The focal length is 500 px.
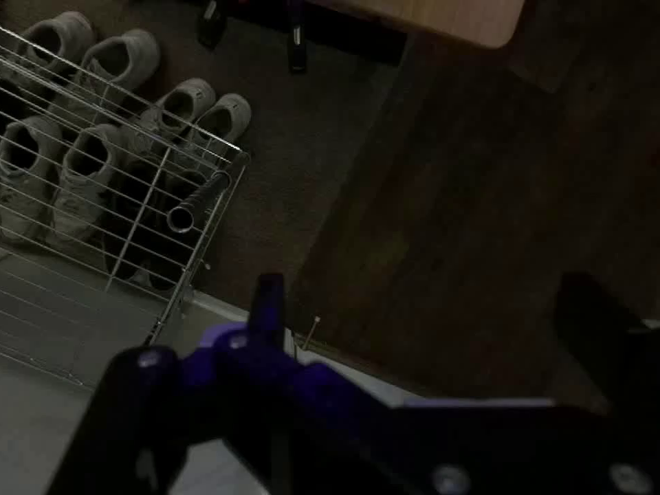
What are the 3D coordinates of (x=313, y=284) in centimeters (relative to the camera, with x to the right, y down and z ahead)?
(-3.8, 8.6, 117.7)

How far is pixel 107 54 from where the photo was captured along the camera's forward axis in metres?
0.928

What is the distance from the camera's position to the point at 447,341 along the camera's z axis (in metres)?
1.238

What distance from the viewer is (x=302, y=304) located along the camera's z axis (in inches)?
46.75

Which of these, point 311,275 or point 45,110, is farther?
point 311,275

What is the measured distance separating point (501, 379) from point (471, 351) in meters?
0.114

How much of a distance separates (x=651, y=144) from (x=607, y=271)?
1.015ft

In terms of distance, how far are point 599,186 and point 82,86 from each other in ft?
3.674

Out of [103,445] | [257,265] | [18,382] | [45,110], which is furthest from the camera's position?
[257,265]

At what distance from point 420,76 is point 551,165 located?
365 mm

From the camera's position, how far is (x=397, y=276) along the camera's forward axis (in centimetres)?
118.9

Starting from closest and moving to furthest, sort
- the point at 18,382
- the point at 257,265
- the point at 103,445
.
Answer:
the point at 103,445, the point at 18,382, the point at 257,265

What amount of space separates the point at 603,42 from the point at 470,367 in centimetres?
80.0

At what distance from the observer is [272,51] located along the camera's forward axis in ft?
3.299

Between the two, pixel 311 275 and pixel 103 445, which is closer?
pixel 103 445

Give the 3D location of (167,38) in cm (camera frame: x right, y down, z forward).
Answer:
(-31.4, -40.4, 97.8)

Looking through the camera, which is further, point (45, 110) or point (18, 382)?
point (45, 110)

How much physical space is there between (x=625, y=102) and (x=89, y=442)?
1311 millimetres

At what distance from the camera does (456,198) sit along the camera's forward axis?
3.786ft

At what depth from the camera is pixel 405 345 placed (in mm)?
1232

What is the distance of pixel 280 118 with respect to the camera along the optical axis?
1.040 m

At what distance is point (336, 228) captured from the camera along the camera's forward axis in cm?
114.9

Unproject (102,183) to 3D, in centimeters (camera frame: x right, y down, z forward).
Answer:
(-40.7, -11.5, 90.1)
